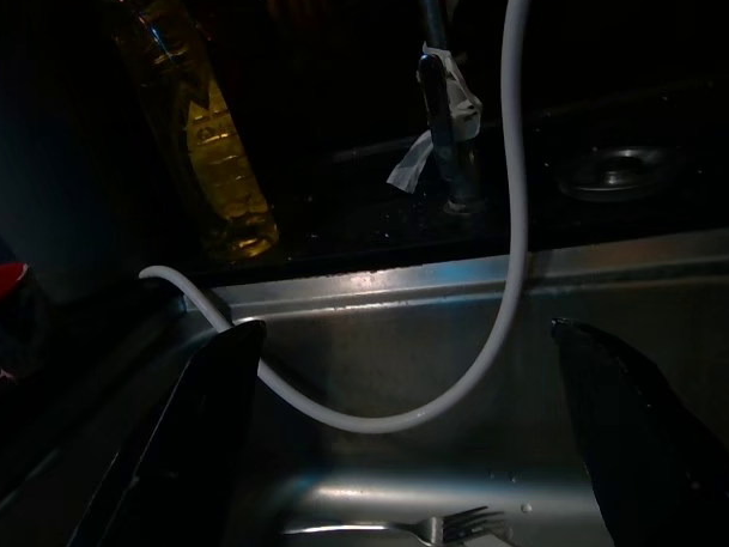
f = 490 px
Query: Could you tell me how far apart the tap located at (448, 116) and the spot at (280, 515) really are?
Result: Around 36.7 cm, point to point.
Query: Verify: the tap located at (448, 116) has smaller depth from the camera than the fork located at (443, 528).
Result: yep
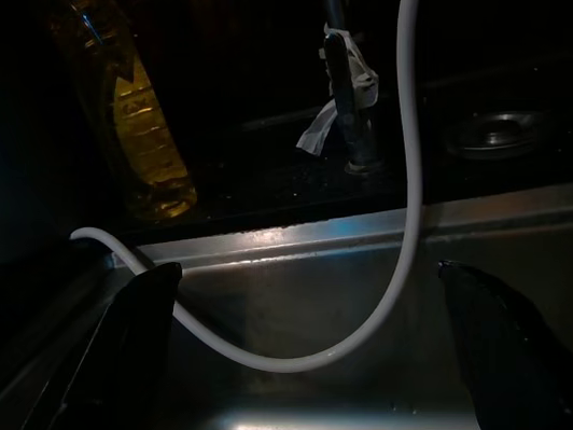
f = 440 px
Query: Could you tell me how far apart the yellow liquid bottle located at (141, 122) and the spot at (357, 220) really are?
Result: Around 21.8 cm, point to point.
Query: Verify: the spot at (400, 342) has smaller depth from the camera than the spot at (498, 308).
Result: nope
